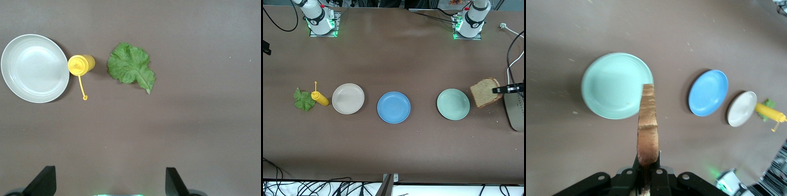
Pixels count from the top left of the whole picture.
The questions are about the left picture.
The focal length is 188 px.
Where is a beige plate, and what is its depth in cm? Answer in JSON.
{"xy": [35, 68], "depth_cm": 55.9}
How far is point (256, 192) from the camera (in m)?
0.697
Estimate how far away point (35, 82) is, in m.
0.569
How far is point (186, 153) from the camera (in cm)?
64.9
